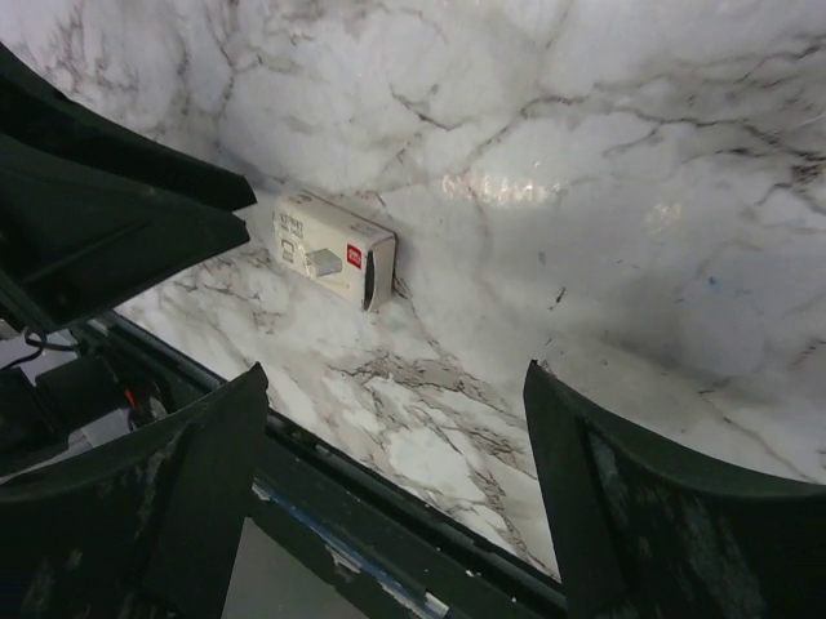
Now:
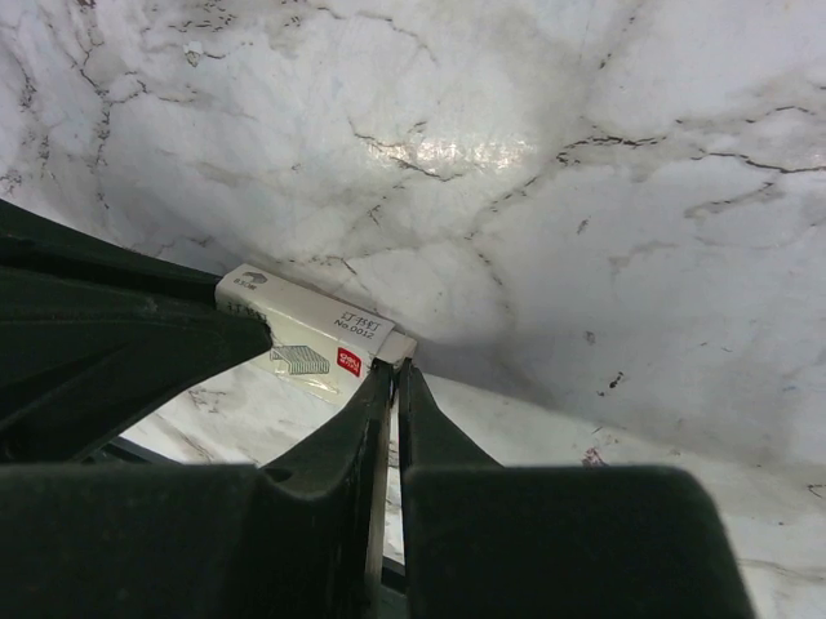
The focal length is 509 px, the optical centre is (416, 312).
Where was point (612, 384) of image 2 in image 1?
[558, 299]
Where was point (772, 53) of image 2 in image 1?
[648, 39]
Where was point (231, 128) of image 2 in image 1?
[313, 90]
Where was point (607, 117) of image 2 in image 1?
[551, 83]
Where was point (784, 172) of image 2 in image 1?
[662, 122]
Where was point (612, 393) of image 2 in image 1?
[558, 308]
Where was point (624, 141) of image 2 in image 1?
[562, 100]
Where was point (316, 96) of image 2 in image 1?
[370, 67]
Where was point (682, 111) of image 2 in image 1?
[597, 78]
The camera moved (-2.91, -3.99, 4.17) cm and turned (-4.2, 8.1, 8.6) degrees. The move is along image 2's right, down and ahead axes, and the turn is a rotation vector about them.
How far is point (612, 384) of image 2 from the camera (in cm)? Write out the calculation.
In image 1: (558, 299)
Lens distortion: small
Without the rotation = (558, 299) rotated by (4.2, -8.1, -8.6) degrees = (478, 247)
Shift in y = 247 - 384 = -137 px
Pixels from centre = 247 - 312 = -65 px
Depth = (focal length * move down - pixels from centre * move ahead) / shift = (509 * (-3.99) - (-65) * 4.17) / (-137) = (-2030.91 - (-271.05)) / (-137) = -1759.86 / (-137) = 12.8 cm
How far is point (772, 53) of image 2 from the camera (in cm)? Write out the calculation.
In image 1: (648, 39)
Lens distortion: small
Without the rotation = (648, 39) rotated by (4.2, -8.1, -8.6) degrees = (529, -23)
Shift in x = 529 - 772 = -243 px
Pixels from centre = 529 - 416 = 113 px
Depth = (focal length * move right - pixels from centre * move ahead) / shift = (509 * (-2.91) - 113 * 4.17) / (-243) = (-1481.19 - 471.21) / (-243) = -1952.4 / (-243) = 8.0 cm
